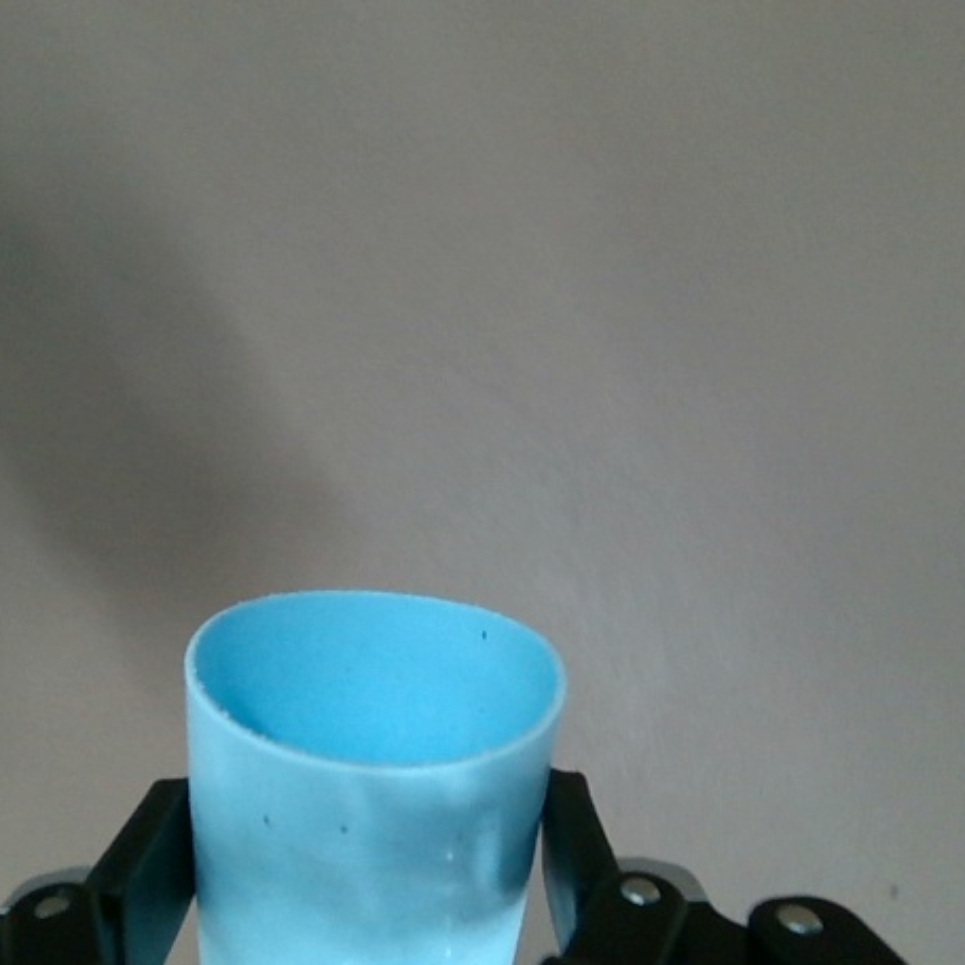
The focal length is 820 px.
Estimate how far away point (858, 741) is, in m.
0.337
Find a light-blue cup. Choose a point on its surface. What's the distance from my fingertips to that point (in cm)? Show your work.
Where the fingertips would meet: at (368, 809), depth ≈ 16.4 cm
Light-blue cup: at (371, 729), depth ≈ 18.9 cm
Forward = object depth - fingertip depth = 18.9 - 16.4 = 2.5 cm
Right of the fingertips ≈ -0.1 cm
Down from the fingertips ≈ -0.9 cm
Distance = √(forward² + right² + down²) = √(2.5² + (-0.1)² + (-0.9)²) = 2.7 cm
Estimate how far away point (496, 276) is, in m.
0.294
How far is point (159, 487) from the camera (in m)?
0.291
